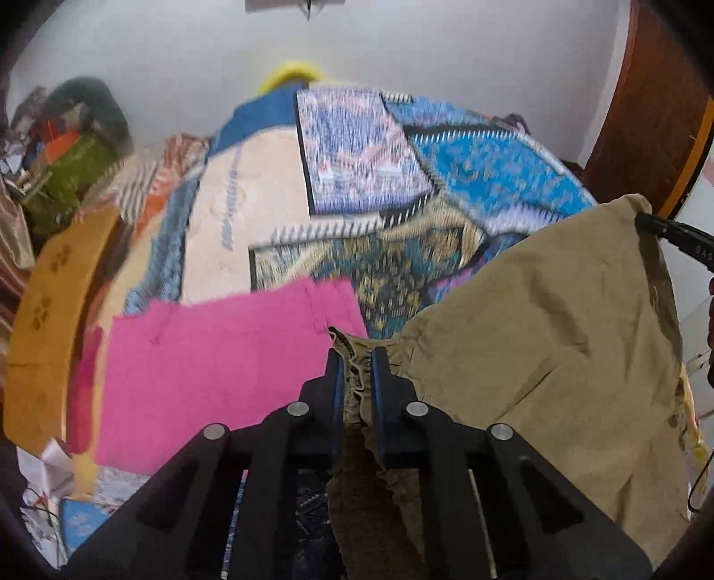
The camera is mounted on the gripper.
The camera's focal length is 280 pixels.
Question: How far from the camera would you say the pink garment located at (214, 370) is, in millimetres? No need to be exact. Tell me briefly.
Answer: In camera coordinates, the pink garment located at (214, 370) has a depth of 185 millimetres.

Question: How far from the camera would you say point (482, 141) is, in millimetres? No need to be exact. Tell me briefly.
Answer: In camera coordinates, point (482, 141) has a depth of 383 millimetres.

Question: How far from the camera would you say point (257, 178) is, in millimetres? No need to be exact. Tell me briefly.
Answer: In camera coordinates, point (257, 178) has a depth of 334 millimetres.

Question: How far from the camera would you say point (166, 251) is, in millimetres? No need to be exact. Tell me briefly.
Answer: In camera coordinates, point (166, 251) has a depth of 296 millimetres.

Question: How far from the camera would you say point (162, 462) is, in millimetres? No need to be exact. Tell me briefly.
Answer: In camera coordinates, point (162, 462) has a depth of 127 millimetres.

